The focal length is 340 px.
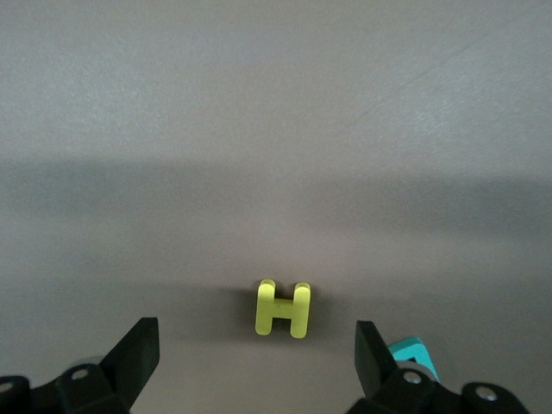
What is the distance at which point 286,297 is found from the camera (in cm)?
19.4

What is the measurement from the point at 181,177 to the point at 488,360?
0.686ft

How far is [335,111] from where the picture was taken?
0.175 m

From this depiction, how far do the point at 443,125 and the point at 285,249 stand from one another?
0.353 feet

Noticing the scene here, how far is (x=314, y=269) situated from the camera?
0.191m

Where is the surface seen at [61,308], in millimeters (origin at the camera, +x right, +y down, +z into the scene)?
(-131, 59, 200)

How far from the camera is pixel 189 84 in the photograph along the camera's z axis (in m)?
0.175

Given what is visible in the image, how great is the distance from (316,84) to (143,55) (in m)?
0.091

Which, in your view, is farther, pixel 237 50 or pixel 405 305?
pixel 405 305

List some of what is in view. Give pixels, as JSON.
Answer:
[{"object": "teal letter", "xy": [413, 355]}]

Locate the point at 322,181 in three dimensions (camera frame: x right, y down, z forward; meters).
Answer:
(0.023, -0.016, 0.181)

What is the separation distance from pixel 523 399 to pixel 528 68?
0.191m

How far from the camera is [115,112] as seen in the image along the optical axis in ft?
0.585

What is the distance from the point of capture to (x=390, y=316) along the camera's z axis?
0.194 meters

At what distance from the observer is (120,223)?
18.9 cm

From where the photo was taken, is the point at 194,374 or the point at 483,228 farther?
the point at 194,374

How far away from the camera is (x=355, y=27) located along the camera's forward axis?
16.7 cm
